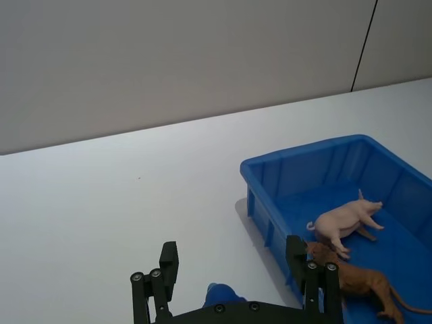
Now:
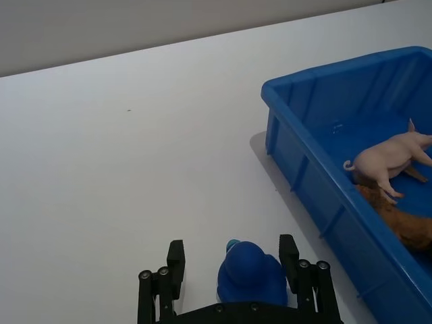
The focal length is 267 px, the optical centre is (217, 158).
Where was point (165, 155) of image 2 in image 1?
[165, 215]
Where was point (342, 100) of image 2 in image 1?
[307, 174]
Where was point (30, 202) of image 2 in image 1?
[55, 250]
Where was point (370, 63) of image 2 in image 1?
[324, 147]
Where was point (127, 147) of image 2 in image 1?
[136, 207]
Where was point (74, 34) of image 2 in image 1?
[101, 115]
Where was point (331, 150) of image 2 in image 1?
[299, 214]
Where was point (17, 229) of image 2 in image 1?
[43, 272]
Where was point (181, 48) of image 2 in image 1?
[184, 127]
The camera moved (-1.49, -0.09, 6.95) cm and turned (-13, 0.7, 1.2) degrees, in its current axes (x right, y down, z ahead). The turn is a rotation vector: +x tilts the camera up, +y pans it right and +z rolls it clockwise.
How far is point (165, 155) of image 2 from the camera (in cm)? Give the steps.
Match in image 1: (165, 215)
Lens distortion: small
With the camera's turn undone = (165, 215) rotated by (13, -0.7, -1.2) degrees = (163, 155)
Disparity in x = 163 - 165 = -2 px, too small to triangulate
Estimated depth: about 26.2 cm
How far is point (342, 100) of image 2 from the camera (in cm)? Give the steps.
Match in image 1: (307, 174)
Lens distortion: small
With the camera's turn undone = (307, 174) rotated by (13, -0.7, -1.2) degrees = (304, 111)
Disparity in x = 304 - 342 = -38 px
Pixels from centre = 304 - 217 = 87 px
Depth = (focal length * move right - pixels from centre * move ahead) / disparity = (267 * (-1.49) - 87 * 6.95) / (-38) = (-397.83 - 604.65) / (-38) = -1002.48 / (-38) = 26.4 cm
